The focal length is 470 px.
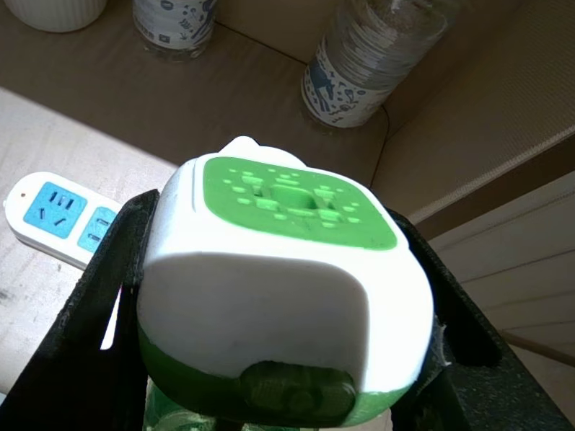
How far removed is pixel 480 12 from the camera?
1.099 ft

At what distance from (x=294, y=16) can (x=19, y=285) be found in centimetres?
31.9

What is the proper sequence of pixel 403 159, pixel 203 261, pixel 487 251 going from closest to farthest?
pixel 203 261
pixel 403 159
pixel 487 251

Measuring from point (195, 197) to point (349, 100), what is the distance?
1.068ft

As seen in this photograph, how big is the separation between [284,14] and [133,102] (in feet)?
0.505

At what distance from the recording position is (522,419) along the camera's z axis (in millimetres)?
73

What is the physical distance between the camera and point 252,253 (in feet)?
0.227

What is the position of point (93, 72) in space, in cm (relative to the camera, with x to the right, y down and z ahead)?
(-17.0, -12.6, 39.4)

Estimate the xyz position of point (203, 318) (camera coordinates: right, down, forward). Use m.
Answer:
(-0.013, 0.015, 0.068)

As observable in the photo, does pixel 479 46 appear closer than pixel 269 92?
Yes

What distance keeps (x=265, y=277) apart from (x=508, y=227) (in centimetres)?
77.5

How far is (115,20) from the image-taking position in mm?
417

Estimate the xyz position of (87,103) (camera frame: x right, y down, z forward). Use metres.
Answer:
(-0.171, -0.096, 0.382)

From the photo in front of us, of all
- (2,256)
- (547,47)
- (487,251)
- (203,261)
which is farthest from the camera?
(487,251)

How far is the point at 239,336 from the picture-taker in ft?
0.227

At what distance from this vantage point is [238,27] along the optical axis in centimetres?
44.8

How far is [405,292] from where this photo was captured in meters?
0.076

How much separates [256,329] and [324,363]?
0.039 ft

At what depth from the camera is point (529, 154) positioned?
0.230 m

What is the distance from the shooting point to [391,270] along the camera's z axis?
76 mm

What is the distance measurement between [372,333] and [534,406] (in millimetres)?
27

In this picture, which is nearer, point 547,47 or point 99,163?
point 547,47
